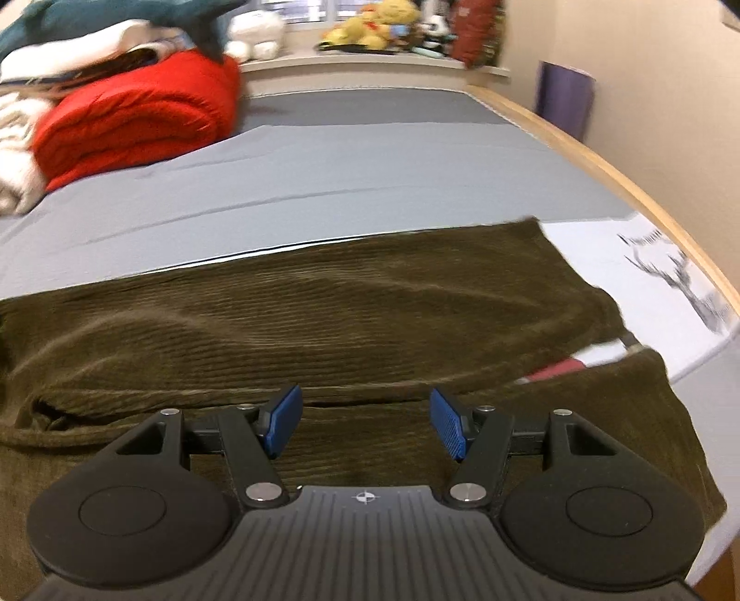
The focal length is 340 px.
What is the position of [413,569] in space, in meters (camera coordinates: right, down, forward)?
(0.007, 0.037, 0.040)

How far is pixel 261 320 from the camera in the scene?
0.340 meters

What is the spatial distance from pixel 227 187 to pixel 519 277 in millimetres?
508

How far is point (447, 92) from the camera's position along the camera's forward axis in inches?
43.69

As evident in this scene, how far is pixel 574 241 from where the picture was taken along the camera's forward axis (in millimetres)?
473

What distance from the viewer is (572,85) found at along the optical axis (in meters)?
0.865

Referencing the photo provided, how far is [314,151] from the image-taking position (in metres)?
0.661

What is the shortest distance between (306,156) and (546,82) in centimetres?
95.9

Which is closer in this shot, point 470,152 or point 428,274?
point 428,274

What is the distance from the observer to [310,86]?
42.24 inches

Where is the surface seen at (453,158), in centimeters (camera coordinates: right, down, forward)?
(18.2, -32.4, 65.7)

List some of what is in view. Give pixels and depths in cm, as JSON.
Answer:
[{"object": "red label", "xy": [555, 370], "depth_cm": 31.4}]

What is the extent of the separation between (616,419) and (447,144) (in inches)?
26.44

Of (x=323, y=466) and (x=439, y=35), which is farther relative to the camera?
(x=439, y=35)

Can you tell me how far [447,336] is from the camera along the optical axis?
0.336 meters

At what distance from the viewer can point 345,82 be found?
1.086 metres

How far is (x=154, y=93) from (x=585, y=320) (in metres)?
0.905

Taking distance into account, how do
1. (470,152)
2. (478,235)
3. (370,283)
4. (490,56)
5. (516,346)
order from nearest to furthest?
(516,346), (370,283), (478,235), (470,152), (490,56)
